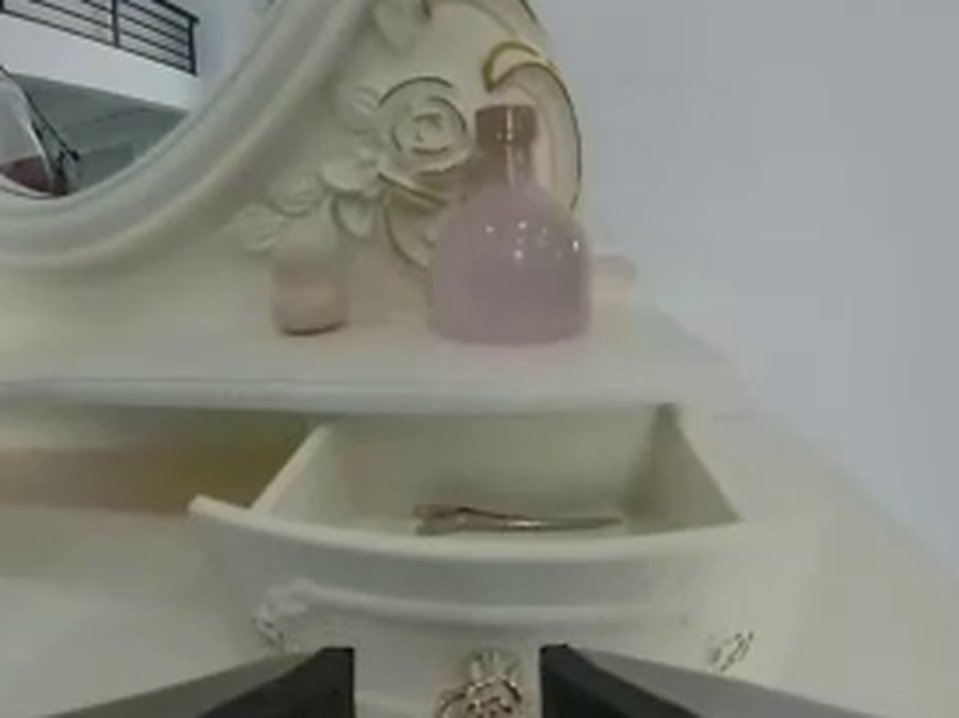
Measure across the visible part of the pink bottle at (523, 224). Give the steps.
Physical span: about 6.4 cm
Edge pixels: (439, 224), (575, 224)
Span in the image = 575 - 439 = 136 px
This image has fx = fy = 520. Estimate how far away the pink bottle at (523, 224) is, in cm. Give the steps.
Depth = focal length * physical span / span in the image = 520 * 6.4 / 136 = 24.5 cm
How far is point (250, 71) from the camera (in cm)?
26.3
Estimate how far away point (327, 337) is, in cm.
26.5
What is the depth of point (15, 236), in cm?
30.6
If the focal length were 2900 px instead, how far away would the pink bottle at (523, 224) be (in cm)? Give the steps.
Depth = focal length * physical span / span in the image = 2900 * 6.4 / 136 = 136.5 cm
